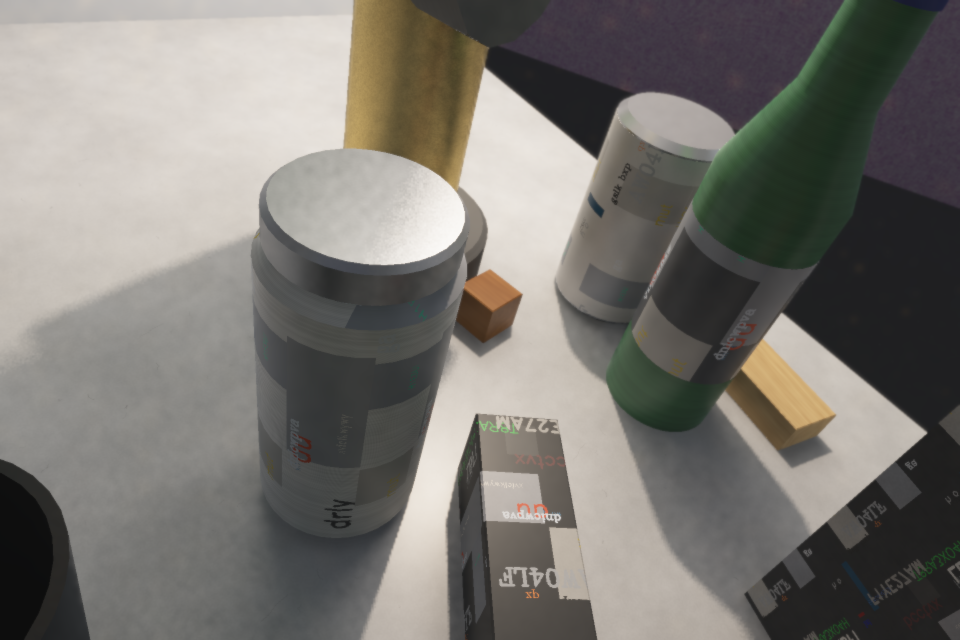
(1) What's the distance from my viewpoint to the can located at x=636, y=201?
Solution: roughly 34.1 cm
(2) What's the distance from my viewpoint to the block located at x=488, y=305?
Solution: roughly 35.2 cm
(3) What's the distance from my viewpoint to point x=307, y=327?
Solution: roughly 18.3 cm
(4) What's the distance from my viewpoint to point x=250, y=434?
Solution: roughly 29.5 cm
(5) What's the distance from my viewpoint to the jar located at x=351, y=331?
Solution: roughly 18.1 cm
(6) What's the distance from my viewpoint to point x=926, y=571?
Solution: roughly 21.1 cm
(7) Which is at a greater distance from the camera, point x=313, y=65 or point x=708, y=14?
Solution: point x=708, y=14
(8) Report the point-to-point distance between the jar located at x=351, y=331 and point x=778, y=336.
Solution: roughly 33.8 cm
